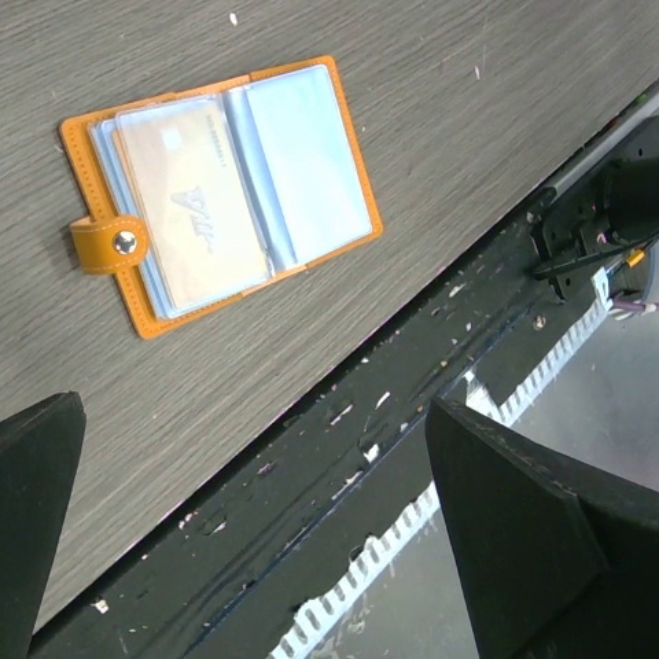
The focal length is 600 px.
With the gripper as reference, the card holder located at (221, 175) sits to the left.
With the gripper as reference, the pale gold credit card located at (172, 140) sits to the left.
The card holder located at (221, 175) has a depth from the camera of 0.287 m.
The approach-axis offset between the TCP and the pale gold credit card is 0.160 m.
